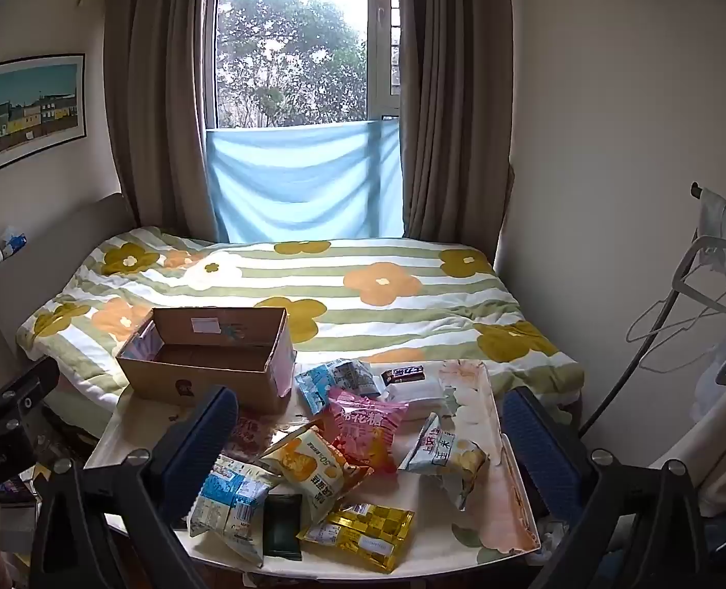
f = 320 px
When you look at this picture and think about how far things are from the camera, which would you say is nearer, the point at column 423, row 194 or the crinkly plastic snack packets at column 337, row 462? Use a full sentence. Depth-wise, of the point at column 423, row 194 and the crinkly plastic snack packets at column 337, row 462, the nearer is the crinkly plastic snack packets at column 337, row 462.
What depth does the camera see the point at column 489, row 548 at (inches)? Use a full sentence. From the viewpoint of this photo, the point at column 489, row 548 is 11.1 in away.
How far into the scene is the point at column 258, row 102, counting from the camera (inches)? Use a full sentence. Relative to the camera, the point at column 258, row 102 sits at a depth of 56.3 in.
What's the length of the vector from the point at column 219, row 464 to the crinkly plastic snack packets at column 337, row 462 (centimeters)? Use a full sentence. The point at column 219, row 464 and the crinkly plastic snack packets at column 337, row 462 sit about 16.3 cm from each other.
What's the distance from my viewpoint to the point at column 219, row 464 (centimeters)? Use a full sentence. The z-distance from the camera to the point at column 219, row 464 is 34.7 cm.
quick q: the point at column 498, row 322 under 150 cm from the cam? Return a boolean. True
